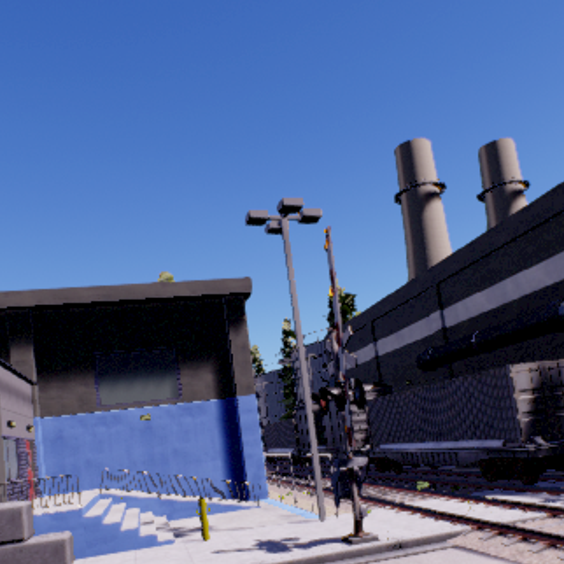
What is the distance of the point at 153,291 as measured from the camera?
26.6m

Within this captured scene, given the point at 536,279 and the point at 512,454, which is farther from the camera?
the point at 536,279

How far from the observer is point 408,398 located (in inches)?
981

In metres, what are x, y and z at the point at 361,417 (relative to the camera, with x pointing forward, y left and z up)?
(31.36, -4.56, -7.94)

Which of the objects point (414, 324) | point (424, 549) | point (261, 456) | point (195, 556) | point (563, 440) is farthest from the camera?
point (414, 324)

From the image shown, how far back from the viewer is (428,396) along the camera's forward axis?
76.6 feet

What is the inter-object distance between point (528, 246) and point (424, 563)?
1718cm

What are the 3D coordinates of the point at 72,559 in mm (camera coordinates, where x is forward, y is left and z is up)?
(14058, 5747, -7613)

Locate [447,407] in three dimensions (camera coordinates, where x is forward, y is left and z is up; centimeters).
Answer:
(2191, -657, -510)

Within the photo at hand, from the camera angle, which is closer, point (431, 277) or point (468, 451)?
point (468, 451)

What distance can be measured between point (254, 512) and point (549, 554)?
13120 millimetres

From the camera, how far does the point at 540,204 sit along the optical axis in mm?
23696

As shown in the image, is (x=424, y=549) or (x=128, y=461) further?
(x=128, y=461)

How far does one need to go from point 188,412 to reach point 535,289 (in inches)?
643

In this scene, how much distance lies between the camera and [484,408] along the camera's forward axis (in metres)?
19.6

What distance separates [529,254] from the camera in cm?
2458

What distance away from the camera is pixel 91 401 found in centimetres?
2527

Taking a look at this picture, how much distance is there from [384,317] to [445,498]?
2089 centimetres

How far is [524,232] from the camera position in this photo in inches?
967

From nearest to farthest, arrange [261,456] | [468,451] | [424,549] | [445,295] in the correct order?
[424,549] → [468,451] → [261,456] → [445,295]

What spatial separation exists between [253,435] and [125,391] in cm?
644

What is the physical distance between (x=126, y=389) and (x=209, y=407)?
13.1 ft

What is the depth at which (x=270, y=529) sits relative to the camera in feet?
51.6
